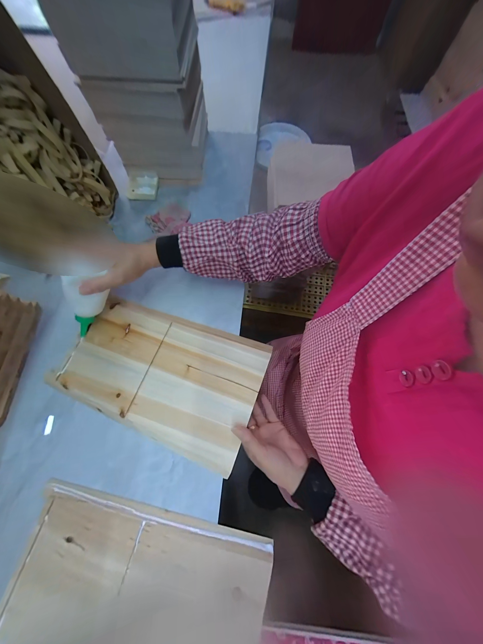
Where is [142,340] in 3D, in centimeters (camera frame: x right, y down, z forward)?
(-18.8, 3.6, 39.8)

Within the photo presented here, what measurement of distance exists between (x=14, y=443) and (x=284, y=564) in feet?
2.803

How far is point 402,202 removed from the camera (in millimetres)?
176

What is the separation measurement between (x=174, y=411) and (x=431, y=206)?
411 mm

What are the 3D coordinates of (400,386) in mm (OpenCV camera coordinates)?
(130, 53, 170)

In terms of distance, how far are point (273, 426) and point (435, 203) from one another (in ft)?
1.228

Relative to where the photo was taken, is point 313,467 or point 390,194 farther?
point 313,467

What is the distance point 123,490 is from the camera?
0.345 meters

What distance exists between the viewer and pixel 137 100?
1.283 ft

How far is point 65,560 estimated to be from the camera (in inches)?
11.99

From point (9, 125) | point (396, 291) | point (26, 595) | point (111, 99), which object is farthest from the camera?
point (111, 99)

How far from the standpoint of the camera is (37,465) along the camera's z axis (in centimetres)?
35.6

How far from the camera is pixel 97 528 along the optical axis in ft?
1.043

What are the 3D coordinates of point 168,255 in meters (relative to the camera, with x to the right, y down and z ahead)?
(-0.127, -0.116, 0.363)

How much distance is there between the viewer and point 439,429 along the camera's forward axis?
0.143 meters

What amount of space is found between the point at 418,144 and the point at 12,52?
1.843ft

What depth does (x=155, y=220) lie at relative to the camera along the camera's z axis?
47.6 cm

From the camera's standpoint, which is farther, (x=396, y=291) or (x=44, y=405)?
(x=44, y=405)

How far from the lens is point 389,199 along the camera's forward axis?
7.29 inches

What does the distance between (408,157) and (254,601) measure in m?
0.547

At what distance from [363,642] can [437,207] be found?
3.030 feet

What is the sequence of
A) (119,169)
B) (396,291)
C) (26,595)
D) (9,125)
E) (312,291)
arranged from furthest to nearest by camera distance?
1. (312,291)
2. (119,169)
3. (9,125)
4. (26,595)
5. (396,291)
